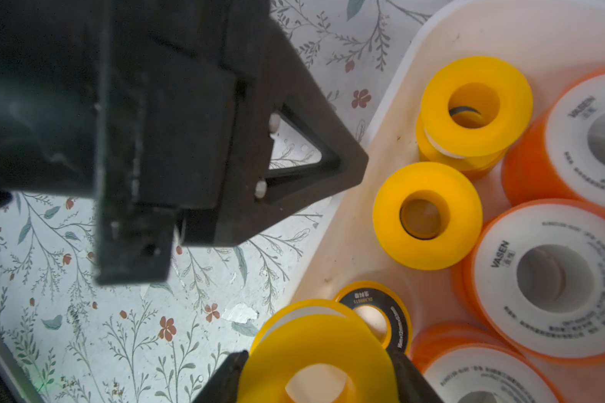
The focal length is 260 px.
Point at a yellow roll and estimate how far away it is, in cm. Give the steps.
Position in the image: (425, 249)
Edge pixels: (427, 162), (427, 269)
Span in pixels = 269 - 162 = 107 px
Physical span ~ 5.8 cm
Depth = focal length * physical span / span in pixels = 260 * 5.8 / 107 = 14.1 cm
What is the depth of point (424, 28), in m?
0.14
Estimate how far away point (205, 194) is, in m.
0.07
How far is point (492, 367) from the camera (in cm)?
12.3
